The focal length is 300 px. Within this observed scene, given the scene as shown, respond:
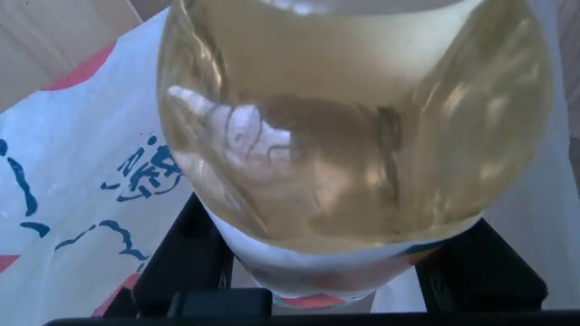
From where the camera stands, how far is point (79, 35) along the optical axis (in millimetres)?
408

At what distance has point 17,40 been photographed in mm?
376

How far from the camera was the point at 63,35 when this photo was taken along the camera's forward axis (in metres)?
0.398

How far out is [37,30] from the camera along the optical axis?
381mm

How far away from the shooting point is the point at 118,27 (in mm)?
426

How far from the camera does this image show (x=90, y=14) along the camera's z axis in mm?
401

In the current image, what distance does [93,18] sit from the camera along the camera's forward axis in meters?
0.405
